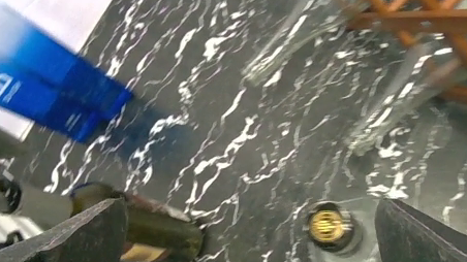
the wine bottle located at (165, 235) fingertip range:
0.389 meters
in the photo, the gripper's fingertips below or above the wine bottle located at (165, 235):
above
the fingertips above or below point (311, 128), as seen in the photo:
below
